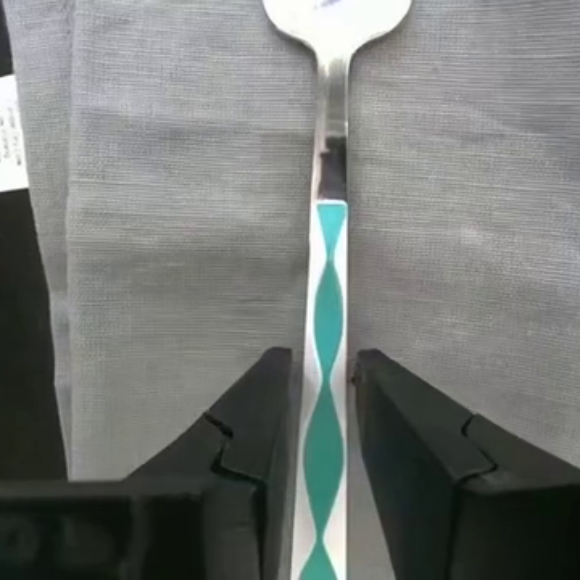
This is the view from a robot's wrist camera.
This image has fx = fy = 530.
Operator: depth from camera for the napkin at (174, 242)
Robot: 0.109 m.
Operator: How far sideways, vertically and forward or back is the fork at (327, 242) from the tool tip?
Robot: Left by 0.002 m; up by 0.028 m; forward by 0.004 m.
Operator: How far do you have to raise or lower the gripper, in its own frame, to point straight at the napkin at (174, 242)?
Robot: Up by 0.027 m.
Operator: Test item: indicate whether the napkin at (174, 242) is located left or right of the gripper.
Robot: Left.
